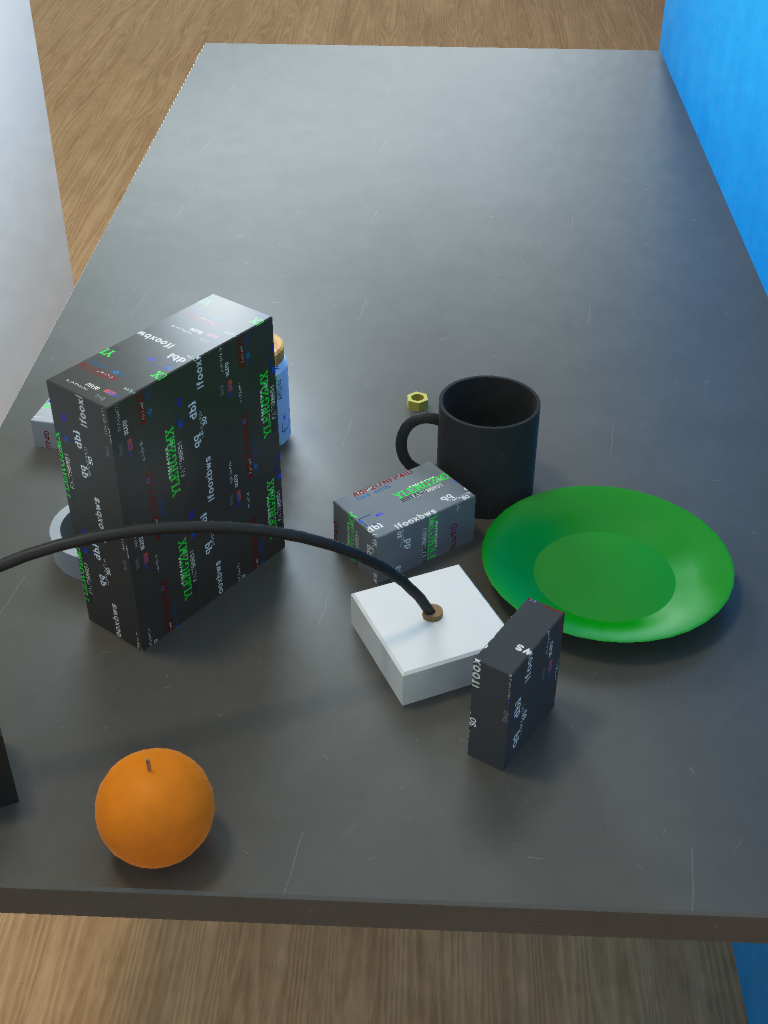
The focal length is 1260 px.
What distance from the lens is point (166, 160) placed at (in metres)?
1.773

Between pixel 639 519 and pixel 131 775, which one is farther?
pixel 639 519

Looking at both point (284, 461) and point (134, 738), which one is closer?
point (134, 738)

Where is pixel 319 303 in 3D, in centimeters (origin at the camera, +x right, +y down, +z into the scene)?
(-7.3, -23.6, 142.5)

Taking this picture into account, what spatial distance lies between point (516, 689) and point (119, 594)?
1.020 ft

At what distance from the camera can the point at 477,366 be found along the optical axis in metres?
1.312

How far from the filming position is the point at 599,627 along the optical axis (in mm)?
972

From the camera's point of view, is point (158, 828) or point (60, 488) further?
point (60, 488)

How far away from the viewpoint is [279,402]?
115.4cm

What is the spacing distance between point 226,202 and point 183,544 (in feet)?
2.710

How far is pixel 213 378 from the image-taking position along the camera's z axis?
0.908 m

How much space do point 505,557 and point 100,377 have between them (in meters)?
0.364

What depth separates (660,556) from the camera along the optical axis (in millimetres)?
1052

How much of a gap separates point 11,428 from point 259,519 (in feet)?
1.097

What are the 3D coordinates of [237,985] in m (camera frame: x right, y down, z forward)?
(-0.171, 0.553, 1.471)

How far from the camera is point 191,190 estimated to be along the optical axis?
5.532ft

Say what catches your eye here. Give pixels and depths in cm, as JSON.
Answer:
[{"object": "nut", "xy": [417, 401], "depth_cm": 123.7}, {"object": "box", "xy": [406, 519], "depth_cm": 101.9}]

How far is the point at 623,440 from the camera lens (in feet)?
3.939
